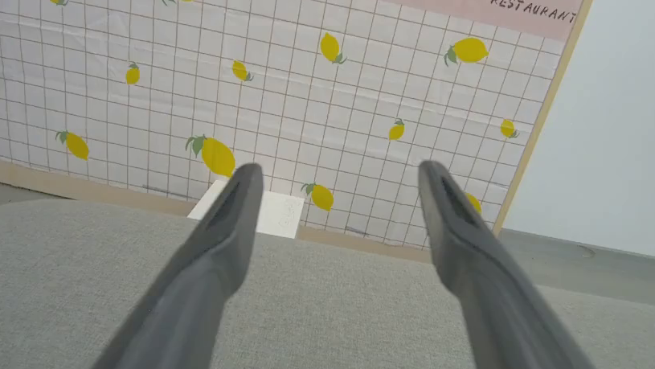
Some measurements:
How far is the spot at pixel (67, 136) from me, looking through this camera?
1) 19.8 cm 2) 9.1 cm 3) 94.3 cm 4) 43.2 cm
3
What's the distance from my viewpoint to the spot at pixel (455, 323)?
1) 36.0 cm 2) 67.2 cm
1
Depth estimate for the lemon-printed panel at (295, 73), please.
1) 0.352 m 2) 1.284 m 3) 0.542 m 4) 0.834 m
4
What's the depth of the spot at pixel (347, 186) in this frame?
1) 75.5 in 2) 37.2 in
2
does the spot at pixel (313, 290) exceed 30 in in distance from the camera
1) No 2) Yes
1
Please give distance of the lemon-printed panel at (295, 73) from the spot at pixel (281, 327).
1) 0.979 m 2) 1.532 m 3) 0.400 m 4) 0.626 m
4
